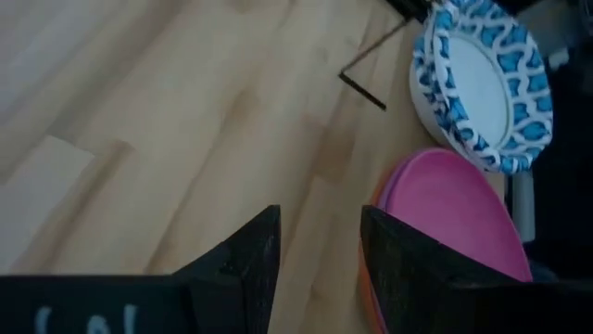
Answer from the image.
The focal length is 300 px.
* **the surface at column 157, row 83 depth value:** 0.338 meters
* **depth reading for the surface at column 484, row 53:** 0.333 meters
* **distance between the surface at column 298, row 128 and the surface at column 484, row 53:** 0.237 meters
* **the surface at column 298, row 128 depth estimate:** 0.422 meters
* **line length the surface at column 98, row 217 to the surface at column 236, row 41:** 0.273 meters
